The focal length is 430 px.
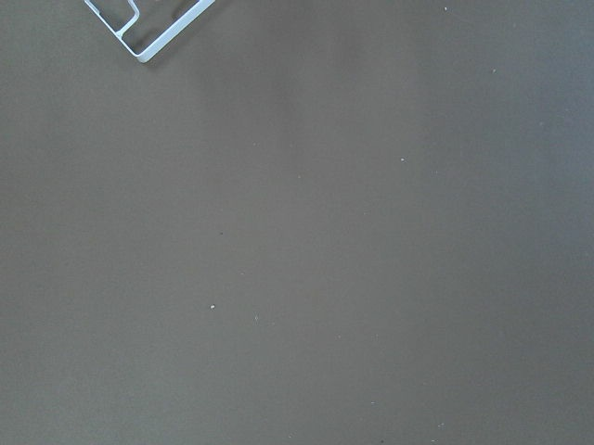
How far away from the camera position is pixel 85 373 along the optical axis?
36.2 cm

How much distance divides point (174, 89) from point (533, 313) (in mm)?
357

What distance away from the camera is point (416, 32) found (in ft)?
1.188

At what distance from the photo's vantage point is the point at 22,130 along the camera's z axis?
1.176ft

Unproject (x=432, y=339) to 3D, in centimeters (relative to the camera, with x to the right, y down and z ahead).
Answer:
(11.4, 9.7, 36.5)

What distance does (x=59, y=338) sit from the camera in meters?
0.361

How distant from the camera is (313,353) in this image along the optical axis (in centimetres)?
36.4

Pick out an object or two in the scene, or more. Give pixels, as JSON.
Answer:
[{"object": "white wire rack", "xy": [139, 24]}]

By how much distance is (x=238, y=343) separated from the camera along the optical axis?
1.191 feet

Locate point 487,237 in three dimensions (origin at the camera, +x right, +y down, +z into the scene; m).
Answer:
(0.161, 0.011, 0.365)

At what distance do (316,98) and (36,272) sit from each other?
0.276m

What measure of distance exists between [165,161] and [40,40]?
145 millimetres

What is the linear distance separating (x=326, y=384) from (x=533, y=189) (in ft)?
0.789

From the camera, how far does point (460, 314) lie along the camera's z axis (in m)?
0.365

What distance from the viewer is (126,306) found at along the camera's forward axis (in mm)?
361
